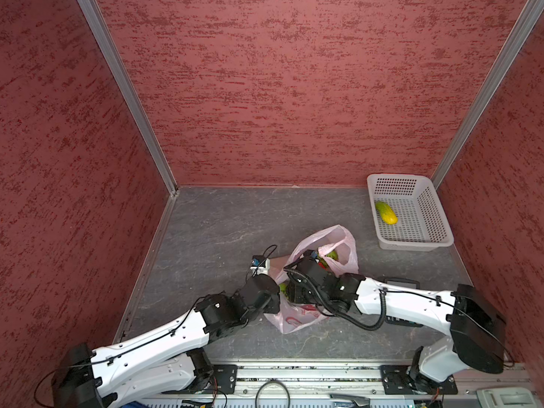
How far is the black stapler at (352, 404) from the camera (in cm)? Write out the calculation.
True size ≈ 10.1 cm
Edge pixels: (332, 404), (371, 404)
Apparent size = 371 − 332 = 39 px
Focal length ≈ 270 px
Depth = focal length × true size ÷ apparent size = 270 × 10.1 ÷ 39 = 69.9 cm
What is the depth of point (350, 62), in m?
0.85
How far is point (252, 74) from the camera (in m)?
0.88
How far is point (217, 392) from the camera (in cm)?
72.9
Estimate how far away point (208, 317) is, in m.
0.53
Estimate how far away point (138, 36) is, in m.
0.81
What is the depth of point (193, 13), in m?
0.75
